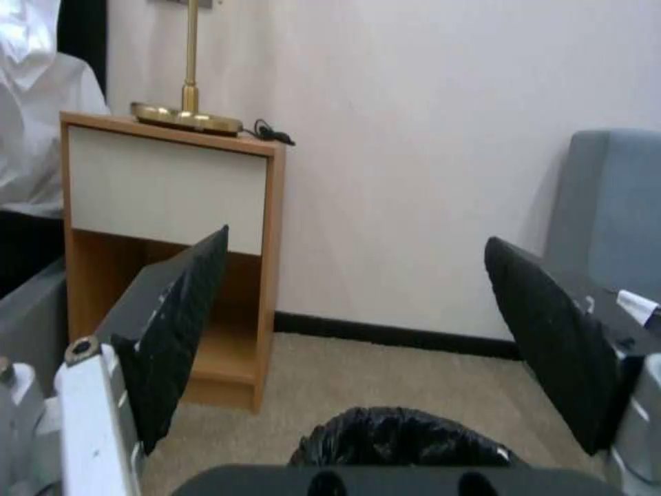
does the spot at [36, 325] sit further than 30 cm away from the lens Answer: yep
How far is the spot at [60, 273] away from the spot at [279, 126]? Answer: 58.7 cm
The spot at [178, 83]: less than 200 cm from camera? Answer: yep
